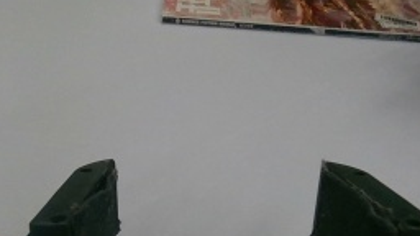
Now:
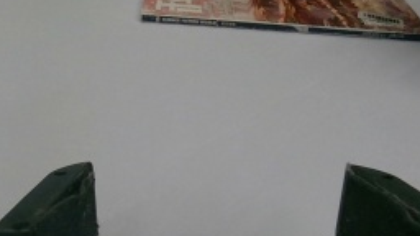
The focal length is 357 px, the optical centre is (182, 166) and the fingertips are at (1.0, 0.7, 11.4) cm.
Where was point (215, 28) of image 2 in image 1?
[233, 30]
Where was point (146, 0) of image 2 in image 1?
[167, 2]
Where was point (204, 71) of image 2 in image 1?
[222, 71]
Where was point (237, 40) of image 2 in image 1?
[253, 42]
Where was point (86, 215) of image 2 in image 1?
[110, 211]
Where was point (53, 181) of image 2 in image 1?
[81, 177]
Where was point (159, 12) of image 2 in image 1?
[179, 14]
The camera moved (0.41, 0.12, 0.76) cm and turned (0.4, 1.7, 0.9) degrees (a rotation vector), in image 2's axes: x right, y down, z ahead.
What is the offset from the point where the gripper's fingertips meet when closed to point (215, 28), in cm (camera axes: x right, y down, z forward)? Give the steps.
Same point in image 1: (233, 30)
Lens distortion: small
Corrected for the turn = (233, 30) rotated by (-0.4, -1.7, -0.9) degrees = (220, 33)
Disparity in x = 220 - 215 = 5 px, too small to triangulate
Depth ≈ 30.5 cm
Right of the camera = (x - centre x) · depth / focal length = (215 - 182) · 30.5 / 357 = 2.8 cm
Down from the camera = (y - centre y) · depth / focal length = (28 - 166) · 30.5 / 357 = -11.8 cm
Offset = (right, down, depth) - fingertips = (2.8, -11.8, 30.5) - (1.0, 0.7, 11.4) = (1.8, -12.5, 19.1) cm
If I closed now, would that point be between the fingertips? no
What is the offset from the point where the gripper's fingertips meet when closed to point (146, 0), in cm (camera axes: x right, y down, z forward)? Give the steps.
Same point in image 1: (167, 2)
Lens distortion: small
Corrected for the turn = (167, 2) rotated by (-0.4, -1.7, -0.9) degrees = (154, 5)
Disparity in x = 154 - 146 = 8 px, too small to triangulate
Depth ≈ 32.1 cm
Right of the camera = (x - centre x) · depth / focal length = (146 - 182) · 32.1 / 357 = -3.2 cm
Down from the camera = (y - centre y) · depth / focal length = (0 - 166) · 32.1 / 357 = -14.9 cm
Offset = (right, down, depth) - fingertips = (-3.2, -14.9, 32.1) - (1.0, 0.7, 11.4) = (-4.2, -15.6, 20.7) cm
If I closed now, would that point be between the fingertips? no
